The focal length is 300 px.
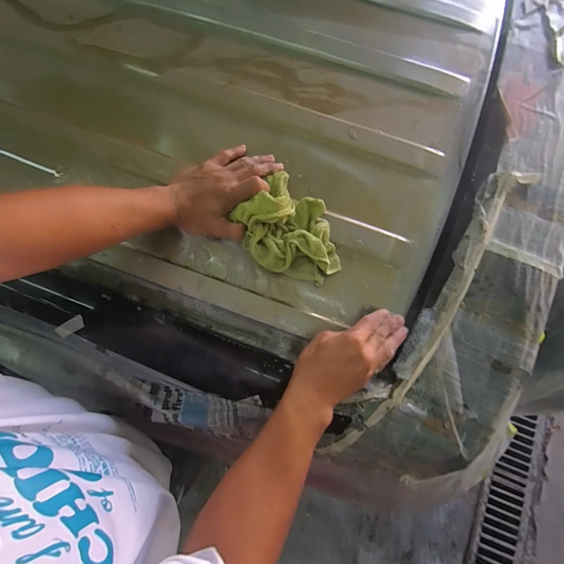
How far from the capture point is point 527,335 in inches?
16.00

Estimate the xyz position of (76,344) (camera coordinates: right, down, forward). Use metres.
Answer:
(-0.315, 0.097, 0.451)

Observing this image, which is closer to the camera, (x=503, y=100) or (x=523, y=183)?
(x=523, y=183)

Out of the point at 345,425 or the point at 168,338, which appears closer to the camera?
the point at 345,425

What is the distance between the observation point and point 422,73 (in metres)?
0.504

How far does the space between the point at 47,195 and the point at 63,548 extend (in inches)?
11.60

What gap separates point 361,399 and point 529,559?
2.313 meters

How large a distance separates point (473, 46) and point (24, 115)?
2.525 ft

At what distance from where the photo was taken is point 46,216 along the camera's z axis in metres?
0.287

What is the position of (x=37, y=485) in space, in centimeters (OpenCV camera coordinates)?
(-16.9, 14.1, 20.1)

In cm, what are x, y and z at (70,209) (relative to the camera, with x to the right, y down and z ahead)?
(-22.0, -7.5, 30.6)

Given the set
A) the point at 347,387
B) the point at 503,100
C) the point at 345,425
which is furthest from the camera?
the point at 503,100

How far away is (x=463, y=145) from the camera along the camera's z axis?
0.474 m

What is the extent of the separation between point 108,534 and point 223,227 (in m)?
0.335

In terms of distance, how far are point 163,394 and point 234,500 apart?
19.6cm

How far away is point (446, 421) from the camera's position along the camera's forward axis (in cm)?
38.6

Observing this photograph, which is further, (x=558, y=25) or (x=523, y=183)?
(x=558, y=25)

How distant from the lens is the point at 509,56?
0.529 meters

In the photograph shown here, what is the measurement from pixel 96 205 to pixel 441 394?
1.587 feet

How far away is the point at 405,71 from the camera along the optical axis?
0.505 m

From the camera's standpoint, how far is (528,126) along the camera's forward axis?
48.8 centimetres

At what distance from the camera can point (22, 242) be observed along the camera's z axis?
268 millimetres

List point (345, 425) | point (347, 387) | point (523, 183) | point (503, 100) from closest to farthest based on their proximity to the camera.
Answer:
1. point (347, 387)
2. point (345, 425)
3. point (523, 183)
4. point (503, 100)
